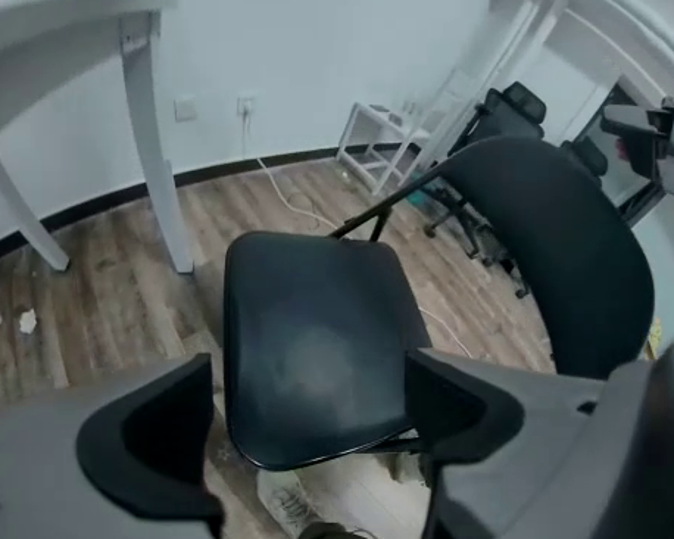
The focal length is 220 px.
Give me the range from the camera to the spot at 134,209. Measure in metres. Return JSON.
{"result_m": 0.697}

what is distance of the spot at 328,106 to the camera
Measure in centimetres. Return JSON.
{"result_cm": 105.5}

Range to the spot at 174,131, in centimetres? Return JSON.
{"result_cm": 62.8}

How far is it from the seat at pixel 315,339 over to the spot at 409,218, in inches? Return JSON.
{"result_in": 50.2}

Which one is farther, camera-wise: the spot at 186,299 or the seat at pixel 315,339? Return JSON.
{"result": "spot at 186,299"}

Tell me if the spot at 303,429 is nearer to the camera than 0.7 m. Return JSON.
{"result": true}

